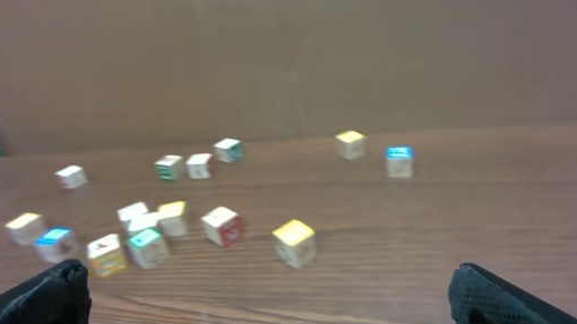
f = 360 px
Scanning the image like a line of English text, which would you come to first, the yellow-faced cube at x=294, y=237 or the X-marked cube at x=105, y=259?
the X-marked cube
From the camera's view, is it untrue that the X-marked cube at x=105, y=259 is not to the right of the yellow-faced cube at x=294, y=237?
no
